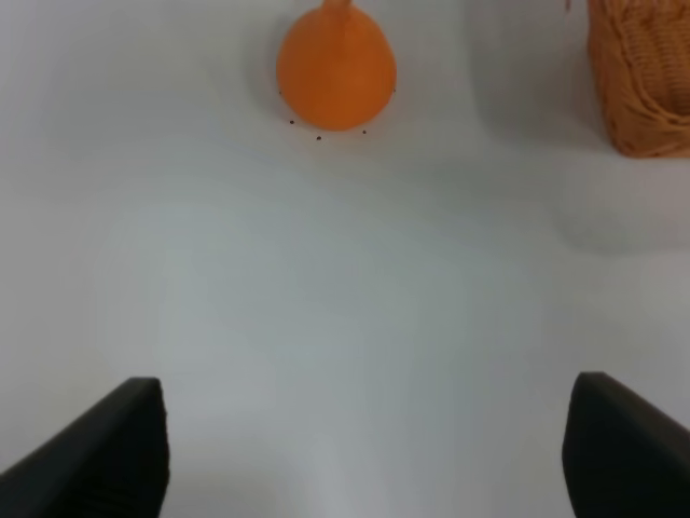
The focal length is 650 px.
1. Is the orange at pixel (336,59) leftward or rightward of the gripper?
Left
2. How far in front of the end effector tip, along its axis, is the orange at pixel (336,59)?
About 13 inches
